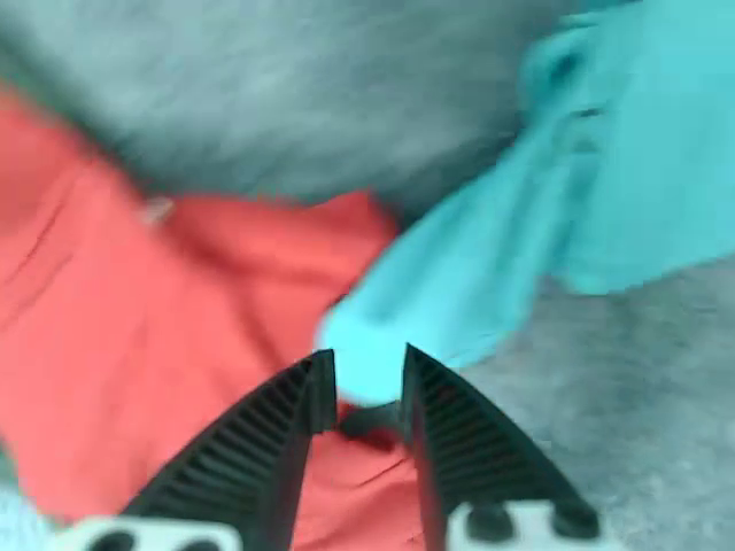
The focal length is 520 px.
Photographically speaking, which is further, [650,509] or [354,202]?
[650,509]

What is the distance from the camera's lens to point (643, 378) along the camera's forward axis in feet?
0.75

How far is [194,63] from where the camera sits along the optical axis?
0.19 metres

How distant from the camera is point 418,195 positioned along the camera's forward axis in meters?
0.20

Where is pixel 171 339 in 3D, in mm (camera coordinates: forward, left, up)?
(188, 70, -23)

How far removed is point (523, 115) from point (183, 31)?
0.420 ft

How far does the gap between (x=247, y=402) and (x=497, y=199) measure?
113mm

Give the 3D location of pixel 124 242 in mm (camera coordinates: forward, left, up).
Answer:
(181, 84, 12)

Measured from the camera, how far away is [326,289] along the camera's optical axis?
189 mm

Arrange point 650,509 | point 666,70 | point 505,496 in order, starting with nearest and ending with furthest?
point 505,496 → point 666,70 → point 650,509

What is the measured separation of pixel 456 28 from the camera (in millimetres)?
185

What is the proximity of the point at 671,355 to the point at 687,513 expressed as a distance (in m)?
0.09

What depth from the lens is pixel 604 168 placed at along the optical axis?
185mm

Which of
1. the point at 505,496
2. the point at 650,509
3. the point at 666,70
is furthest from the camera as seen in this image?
the point at 650,509

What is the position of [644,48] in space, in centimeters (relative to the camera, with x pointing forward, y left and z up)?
(17.5, -9.4, 7.7)

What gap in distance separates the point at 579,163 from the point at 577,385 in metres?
0.10

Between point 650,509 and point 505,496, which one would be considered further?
point 650,509

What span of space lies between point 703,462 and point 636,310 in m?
0.09

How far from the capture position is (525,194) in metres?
0.18

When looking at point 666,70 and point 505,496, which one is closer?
point 505,496

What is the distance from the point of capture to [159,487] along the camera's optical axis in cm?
8.5

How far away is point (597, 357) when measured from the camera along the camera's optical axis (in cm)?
22.5

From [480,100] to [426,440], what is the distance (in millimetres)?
138
